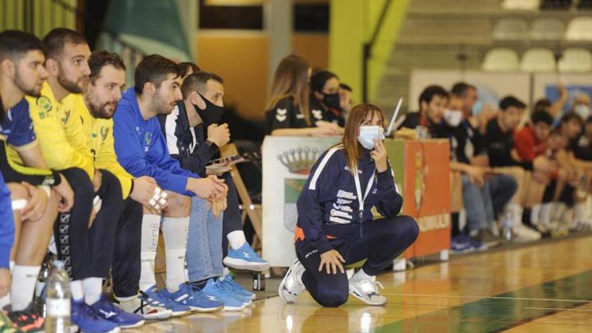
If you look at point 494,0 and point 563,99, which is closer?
point 563,99

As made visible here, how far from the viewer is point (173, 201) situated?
1063cm

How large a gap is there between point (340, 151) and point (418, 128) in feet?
15.1

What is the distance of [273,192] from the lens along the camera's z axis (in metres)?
13.3

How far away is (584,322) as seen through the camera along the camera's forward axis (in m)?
10.2

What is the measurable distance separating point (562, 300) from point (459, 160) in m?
6.57

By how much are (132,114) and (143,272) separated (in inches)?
28.9

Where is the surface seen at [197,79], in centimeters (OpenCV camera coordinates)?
(-51, -45, 1170)

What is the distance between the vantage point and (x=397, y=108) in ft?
41.4

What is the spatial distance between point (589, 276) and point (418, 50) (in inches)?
569

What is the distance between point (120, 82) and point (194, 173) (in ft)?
4.09

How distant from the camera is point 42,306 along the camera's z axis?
30.2ft

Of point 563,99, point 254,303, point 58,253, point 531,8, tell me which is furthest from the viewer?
point 531,8

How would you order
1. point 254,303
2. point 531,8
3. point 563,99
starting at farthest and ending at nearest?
point 531,8, point 563,99, point 254,303

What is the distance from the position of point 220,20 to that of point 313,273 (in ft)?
84.3

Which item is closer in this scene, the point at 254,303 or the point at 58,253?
the point at 58,253

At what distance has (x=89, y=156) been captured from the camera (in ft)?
31.1

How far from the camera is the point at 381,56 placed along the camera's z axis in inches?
1116

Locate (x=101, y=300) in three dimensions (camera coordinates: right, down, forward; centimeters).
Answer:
(-80, 55, 931)

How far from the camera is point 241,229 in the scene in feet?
39.0

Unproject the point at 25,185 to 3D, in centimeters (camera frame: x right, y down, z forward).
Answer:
(-102, 7, 854)

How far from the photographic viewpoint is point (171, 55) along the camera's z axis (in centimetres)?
2571

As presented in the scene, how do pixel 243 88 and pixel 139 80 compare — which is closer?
pixel 139 80
